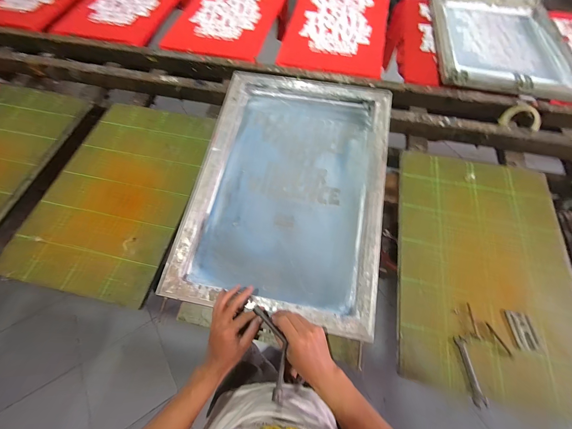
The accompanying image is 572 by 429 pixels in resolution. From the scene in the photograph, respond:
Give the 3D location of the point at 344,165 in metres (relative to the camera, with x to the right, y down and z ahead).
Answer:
(0.162, -0.136, 0.667)

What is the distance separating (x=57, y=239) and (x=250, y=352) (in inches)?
25.59

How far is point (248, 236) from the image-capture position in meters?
0.613

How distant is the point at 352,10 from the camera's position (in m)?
1.082

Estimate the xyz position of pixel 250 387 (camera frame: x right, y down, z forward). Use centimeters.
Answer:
(-8.3, 40.7, 57.0)

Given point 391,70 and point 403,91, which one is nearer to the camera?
point 403,91

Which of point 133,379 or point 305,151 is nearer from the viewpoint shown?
point 305,151

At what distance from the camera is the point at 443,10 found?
102.3 centimetres

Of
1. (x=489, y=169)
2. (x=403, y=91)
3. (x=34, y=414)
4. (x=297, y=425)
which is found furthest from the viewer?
(x=34, y=414)

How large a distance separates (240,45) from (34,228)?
3.130ft

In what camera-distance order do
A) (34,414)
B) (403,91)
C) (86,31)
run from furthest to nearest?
(34,414)
(86,31)
(403,91)

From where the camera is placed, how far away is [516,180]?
2.256 feet

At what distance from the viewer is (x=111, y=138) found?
0.777 metres

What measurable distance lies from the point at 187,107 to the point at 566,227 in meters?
1.270

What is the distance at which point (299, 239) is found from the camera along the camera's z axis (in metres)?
0.604

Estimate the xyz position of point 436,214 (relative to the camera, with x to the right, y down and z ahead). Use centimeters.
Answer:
(40.1, 0.0, 64.4)

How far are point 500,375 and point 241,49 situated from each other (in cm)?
128.9

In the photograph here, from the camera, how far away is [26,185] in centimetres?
70.8

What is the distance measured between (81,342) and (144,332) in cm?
35.7

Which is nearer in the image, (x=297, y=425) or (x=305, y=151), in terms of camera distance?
(x=297, y=425)

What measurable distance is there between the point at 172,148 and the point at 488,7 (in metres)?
1.484

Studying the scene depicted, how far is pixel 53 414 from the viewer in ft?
4.051

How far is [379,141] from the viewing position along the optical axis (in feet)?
2.174
